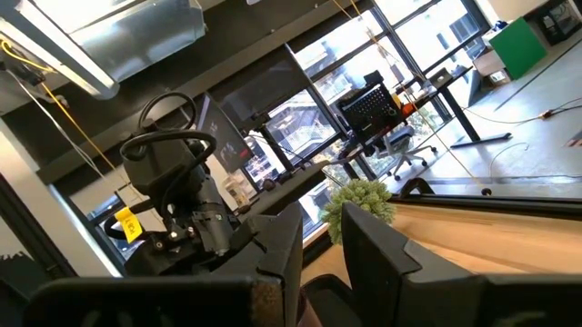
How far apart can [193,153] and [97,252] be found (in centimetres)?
337.2

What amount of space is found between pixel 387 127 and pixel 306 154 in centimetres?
130.3

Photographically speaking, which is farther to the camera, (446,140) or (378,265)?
(446,140)

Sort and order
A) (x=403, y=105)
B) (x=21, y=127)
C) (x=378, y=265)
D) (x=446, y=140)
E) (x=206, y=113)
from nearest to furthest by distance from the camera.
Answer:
(x=378, y=265), (x=206, y=113), (x=403, y=105), (x=21, y=127), (x=446, y=140)

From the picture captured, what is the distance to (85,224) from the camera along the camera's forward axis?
3190mm

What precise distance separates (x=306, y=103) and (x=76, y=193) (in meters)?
2.813

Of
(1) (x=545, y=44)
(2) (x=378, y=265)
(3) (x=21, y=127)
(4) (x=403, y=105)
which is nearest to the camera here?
(2) (x=378, y=265)

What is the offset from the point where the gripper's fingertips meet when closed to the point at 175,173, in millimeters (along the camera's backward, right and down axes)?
(-172, -126, -9)

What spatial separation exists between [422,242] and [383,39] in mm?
3989

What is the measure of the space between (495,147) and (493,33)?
7.245 ft

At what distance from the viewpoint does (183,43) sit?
2884 millimetres

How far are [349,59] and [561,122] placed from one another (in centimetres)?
232.3

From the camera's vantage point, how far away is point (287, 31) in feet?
11.824

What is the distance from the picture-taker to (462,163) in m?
2.890

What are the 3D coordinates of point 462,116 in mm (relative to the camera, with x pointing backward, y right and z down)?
(-3245, 1828, -525)

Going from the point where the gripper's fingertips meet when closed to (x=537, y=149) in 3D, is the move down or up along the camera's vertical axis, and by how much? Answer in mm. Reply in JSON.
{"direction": "up", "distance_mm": 132}

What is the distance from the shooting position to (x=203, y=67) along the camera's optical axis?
132.52 inches

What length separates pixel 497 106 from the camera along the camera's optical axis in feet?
11.701

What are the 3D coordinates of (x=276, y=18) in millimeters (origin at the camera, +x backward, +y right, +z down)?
(-3573, -244, -1770)

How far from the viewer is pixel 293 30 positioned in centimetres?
362.0

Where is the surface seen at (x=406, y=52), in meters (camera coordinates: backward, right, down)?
(-3.952, 1.466, -1.507)

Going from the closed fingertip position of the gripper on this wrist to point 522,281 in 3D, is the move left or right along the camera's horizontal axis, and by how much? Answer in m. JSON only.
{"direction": "right", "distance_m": 0.016}

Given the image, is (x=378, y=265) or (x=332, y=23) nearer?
(x=378, y=265)

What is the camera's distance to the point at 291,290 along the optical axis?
0.069 m

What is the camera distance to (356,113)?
260.0 cm

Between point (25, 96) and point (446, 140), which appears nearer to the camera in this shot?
point (25, 96)

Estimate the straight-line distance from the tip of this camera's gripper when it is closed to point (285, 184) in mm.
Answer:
1286
